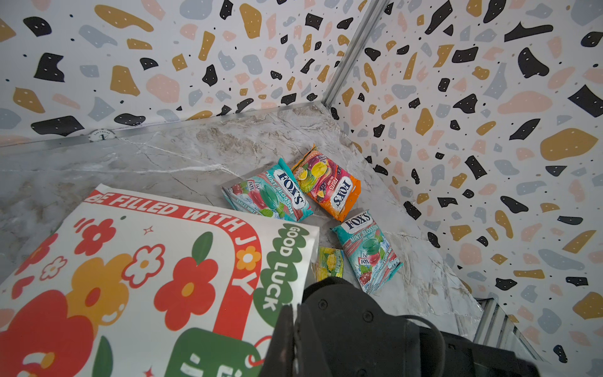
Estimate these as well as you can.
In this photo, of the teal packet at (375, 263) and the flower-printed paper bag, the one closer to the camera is the flower-printed paper bag.
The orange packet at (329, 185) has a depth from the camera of 48.9 centimetres.
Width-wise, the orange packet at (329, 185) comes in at 16.1 centimetres.
